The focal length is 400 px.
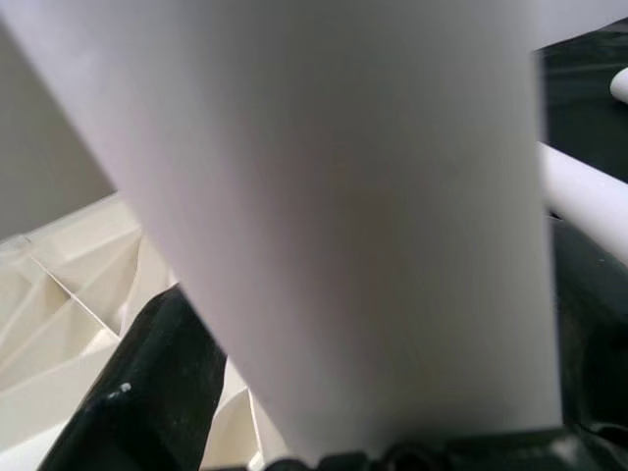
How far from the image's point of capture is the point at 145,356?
0.064m

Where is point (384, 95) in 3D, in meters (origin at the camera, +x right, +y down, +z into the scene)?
(0.008, -0.015, 0.044)

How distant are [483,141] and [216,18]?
0.036m

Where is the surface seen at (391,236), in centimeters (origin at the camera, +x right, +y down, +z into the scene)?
(1.0, 0.1, 5.1)

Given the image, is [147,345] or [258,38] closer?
[258,38]

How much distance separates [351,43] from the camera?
0.138 ft

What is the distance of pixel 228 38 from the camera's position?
4.2 centimetres

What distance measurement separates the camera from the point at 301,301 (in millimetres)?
55

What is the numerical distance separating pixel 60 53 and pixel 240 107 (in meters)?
0.031

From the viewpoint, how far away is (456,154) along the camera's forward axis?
0.166 feet

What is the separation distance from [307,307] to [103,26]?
0.148ft

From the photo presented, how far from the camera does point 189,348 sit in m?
0.069

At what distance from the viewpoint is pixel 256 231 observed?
0.166 feet

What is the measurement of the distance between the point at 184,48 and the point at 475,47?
0.036 m

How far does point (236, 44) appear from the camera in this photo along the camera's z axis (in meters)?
0.042

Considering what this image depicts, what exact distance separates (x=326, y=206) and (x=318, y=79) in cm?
1.4

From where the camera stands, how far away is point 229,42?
43 millimetres

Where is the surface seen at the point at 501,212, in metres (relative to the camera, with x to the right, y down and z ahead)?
(0.027, -0.003, 0.058)

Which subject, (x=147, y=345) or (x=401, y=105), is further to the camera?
(x=147, y=345)
